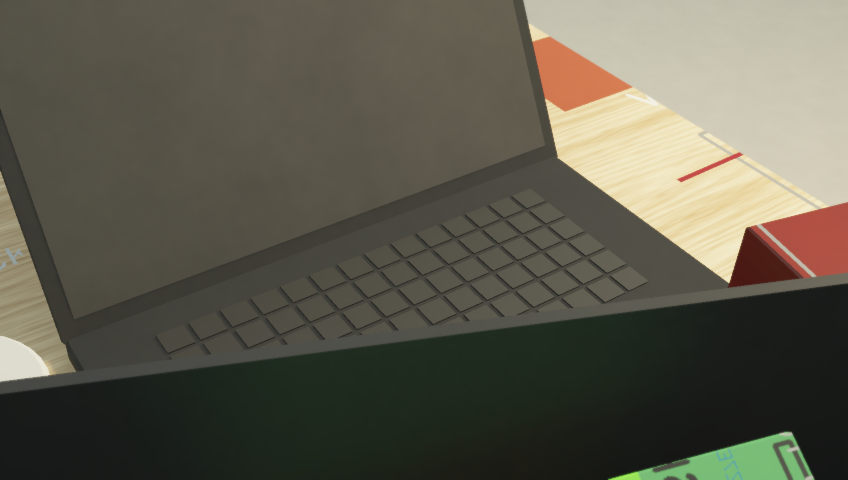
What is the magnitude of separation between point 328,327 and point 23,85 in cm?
20.4

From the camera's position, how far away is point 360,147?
2.044 feet

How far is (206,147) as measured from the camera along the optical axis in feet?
1.878

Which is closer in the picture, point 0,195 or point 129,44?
point 129,44

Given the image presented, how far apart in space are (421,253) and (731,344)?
340 mm

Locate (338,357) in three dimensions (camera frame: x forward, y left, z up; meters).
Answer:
(0.253, 0.021, -0.030)

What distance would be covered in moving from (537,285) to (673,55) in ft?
6.830

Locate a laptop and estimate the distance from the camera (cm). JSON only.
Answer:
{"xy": [298, 175], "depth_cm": 60.3}

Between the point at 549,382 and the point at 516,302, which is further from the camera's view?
the point at 516,302

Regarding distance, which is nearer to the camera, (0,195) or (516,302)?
(516,302)

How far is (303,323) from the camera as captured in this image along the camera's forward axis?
0.558 meters

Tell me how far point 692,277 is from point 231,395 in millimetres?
410

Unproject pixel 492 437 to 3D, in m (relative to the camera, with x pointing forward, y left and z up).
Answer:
(0.286, -0.020, -0.056)

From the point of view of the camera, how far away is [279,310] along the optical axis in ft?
1.860

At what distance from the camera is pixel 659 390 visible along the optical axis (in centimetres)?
29.0

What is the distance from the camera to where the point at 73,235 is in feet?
1.767

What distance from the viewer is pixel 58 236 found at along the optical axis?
53.5 centimetres

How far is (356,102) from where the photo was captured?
619 mm
